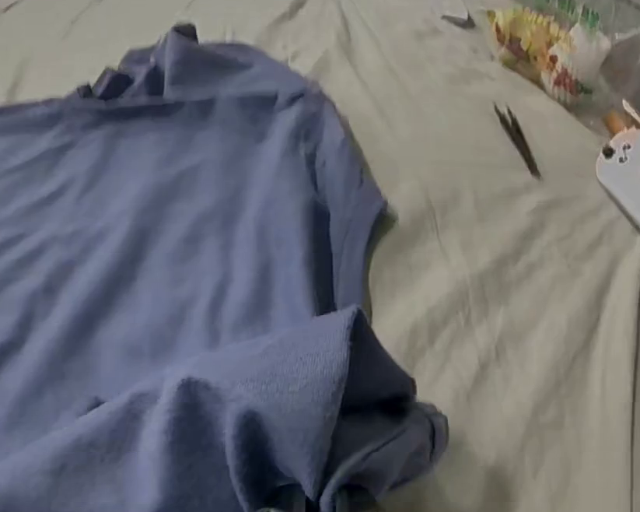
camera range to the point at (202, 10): 56.8 cm
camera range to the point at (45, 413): 19.4 cm
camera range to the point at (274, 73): 40.3 cm
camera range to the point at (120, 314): 23.7 cm
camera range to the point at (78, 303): 23.9 cm
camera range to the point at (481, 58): 51.1 cm
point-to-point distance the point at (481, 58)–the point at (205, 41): 34.1 cm
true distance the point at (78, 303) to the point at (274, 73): 27.9 cm
